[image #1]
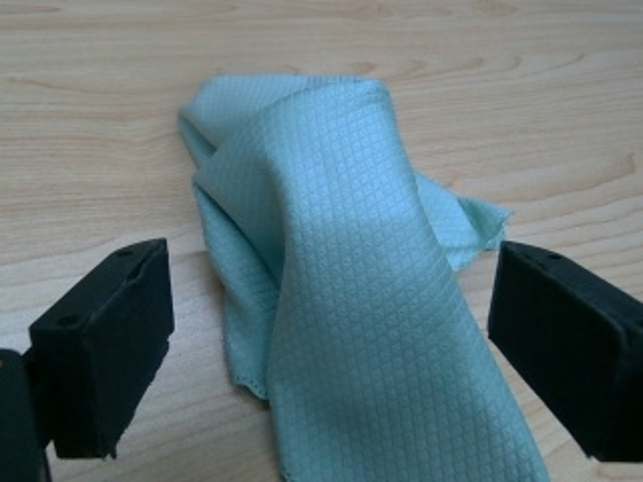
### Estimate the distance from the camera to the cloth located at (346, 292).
0.124 m

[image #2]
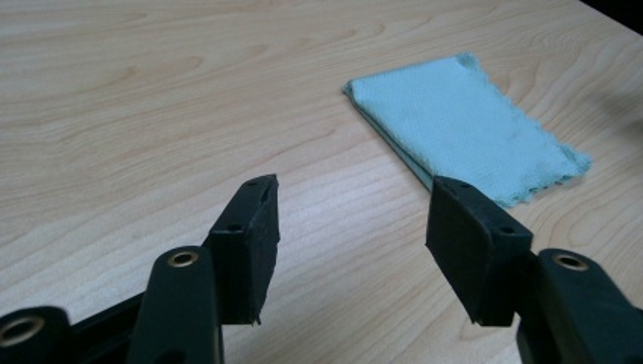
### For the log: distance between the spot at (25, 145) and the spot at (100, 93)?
0.048 m

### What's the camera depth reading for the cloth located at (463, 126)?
0.228 m

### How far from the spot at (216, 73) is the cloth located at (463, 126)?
0.172 m

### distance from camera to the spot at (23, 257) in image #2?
0.130 m

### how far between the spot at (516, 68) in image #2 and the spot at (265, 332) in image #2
0.307 m

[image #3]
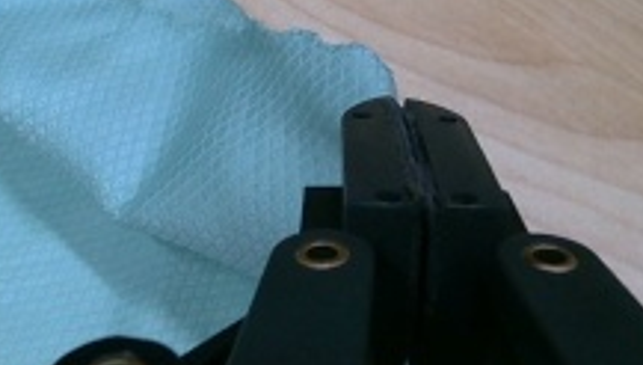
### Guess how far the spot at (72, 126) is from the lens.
0.145 m

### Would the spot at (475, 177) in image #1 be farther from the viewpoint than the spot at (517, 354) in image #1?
yes

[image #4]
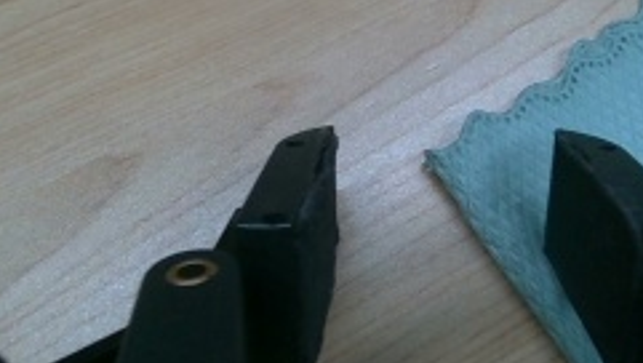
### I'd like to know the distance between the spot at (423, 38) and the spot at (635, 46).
0.048 m

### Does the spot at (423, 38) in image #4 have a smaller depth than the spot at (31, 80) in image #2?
yes

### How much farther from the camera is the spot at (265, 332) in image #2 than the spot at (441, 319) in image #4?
0.026 m

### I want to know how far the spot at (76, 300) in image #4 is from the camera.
0.112 m

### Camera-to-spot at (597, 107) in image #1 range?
0.298 m

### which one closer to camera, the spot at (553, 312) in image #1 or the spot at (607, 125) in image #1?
the spot at (553, 312) in image #1

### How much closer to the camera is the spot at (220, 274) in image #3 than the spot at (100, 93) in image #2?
0.031 m

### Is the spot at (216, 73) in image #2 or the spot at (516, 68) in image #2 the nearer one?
the spot at (216, 73) in image #2

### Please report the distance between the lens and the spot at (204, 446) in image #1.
0.127 m

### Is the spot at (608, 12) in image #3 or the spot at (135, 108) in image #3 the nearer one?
the spot at (135, 108) in image #3

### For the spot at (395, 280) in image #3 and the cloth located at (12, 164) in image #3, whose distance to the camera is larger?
the cloth located at (12, 164) in image #3

